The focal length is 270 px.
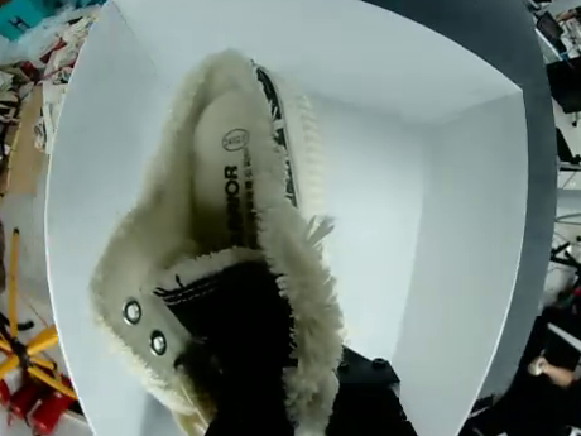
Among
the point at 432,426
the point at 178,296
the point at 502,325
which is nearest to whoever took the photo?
the point at 178,296

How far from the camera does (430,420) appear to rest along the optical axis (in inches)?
6.99

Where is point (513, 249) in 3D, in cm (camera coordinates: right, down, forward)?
(15.8, 1.9, 14.1)

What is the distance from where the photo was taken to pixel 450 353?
0.604 ft

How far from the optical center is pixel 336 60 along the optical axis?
0.177 m

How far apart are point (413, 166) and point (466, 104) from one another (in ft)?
0.325

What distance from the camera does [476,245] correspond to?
0.180 meters

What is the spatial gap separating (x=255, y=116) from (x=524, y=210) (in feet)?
0.600

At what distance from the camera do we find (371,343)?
0.271 metres

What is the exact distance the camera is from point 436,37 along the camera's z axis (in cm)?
12.1

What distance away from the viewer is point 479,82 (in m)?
0.150

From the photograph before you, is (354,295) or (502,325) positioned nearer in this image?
(502,325)

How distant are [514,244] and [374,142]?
0.171m

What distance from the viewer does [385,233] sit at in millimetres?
268

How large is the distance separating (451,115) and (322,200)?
159 mm

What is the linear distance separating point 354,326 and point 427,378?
9.9 centimetres

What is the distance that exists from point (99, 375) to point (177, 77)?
261 mm

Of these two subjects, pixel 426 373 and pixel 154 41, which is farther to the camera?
pixel 426 373

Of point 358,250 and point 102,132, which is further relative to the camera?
point 358,250

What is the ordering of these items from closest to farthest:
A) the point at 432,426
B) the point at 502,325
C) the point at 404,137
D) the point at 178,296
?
the point at 178,296 → the point at 502,325 → the point at 432,426 → the point at 404,137

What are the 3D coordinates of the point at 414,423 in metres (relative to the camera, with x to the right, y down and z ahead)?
(0.128, 0.214, 0.195)

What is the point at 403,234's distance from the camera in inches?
10.73

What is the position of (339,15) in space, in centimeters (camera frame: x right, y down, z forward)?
(2.6, -12.3, 12.5)
